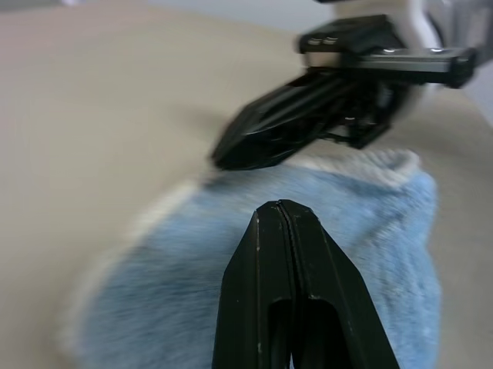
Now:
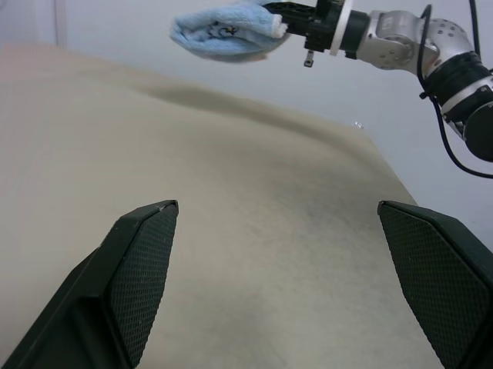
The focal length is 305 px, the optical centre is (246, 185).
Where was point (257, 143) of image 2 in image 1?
hidden
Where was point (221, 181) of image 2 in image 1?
hidden
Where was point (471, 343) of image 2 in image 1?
on the gripper
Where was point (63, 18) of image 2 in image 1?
out of view
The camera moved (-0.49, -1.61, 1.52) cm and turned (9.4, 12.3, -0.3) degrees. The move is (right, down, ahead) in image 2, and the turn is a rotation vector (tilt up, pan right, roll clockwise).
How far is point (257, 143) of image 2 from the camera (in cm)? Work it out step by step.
In image 1: hidden, so can't triangulate
Estimated depth ≈ 40.6 cm
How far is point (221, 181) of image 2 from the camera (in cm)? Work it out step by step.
In image 1: hidden, so can't triangulate
Estimated depth ≈ 29.1 cm
